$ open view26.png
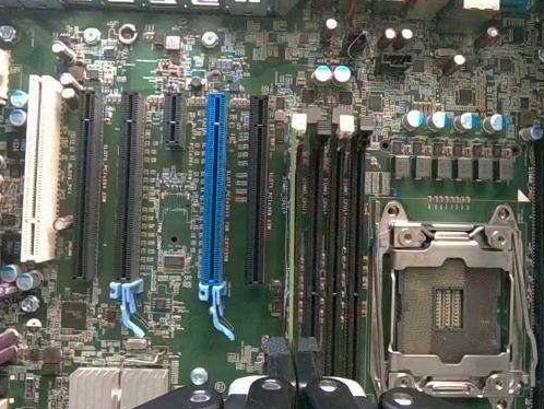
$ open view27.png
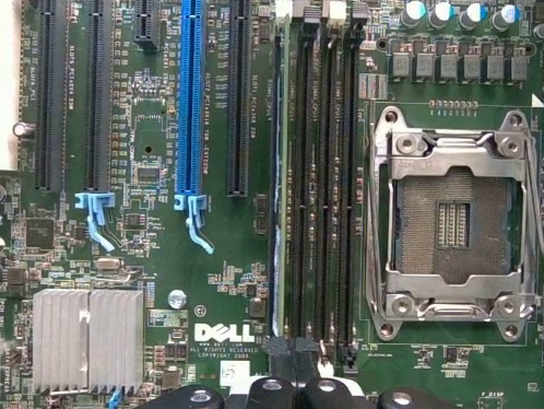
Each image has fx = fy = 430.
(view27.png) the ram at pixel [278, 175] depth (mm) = 185
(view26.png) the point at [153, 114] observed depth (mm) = 212
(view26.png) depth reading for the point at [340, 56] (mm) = 215
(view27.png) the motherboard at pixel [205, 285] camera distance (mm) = 193
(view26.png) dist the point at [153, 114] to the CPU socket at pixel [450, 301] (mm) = 174
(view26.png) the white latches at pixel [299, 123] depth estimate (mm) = 196
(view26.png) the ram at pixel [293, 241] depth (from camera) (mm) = 211
